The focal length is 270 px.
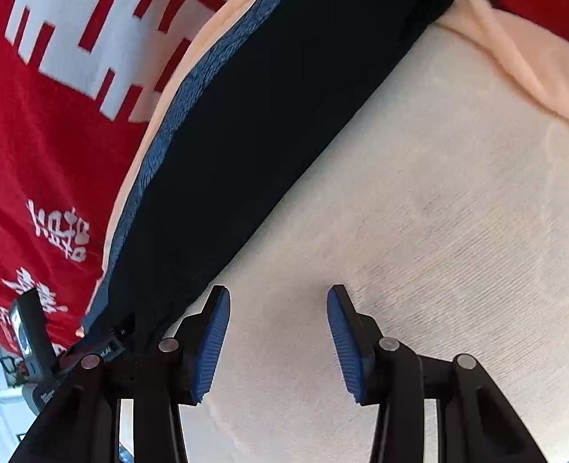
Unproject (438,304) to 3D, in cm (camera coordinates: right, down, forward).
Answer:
(5.9, 2.9, 9.1)

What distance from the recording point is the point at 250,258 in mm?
154

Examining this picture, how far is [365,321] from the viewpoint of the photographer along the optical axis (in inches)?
3.57

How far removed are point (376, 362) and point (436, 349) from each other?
3.7cm

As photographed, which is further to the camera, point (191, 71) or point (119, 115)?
point (119, 115)

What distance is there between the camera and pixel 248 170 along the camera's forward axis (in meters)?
0.150

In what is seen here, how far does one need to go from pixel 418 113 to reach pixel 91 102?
31.4 centimetres

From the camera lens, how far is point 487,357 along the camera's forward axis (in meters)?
0.075

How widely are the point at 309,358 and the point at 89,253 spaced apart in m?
0.487

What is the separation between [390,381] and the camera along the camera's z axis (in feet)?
0.208

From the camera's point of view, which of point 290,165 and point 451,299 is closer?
point 451,299

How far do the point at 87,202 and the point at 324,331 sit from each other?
1.293 feet

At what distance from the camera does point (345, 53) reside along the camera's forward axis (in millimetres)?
112

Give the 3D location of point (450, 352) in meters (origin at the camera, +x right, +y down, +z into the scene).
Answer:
(0.066, 0.048, 0.086)

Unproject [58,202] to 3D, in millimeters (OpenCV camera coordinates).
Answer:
(-341, -40, 305)

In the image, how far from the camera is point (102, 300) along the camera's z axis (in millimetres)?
420

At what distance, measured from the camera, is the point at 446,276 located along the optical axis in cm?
8.9

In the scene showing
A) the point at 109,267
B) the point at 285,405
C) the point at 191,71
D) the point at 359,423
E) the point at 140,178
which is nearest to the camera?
the point at 359,423

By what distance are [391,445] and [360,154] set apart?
0.352ft

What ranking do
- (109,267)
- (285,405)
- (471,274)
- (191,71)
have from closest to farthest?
(471,274) → (285,405) → (191,71) → (109,267)

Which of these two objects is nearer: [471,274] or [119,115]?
[471,274]

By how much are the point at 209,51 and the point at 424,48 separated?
15.5 cm

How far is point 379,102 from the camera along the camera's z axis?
106mm
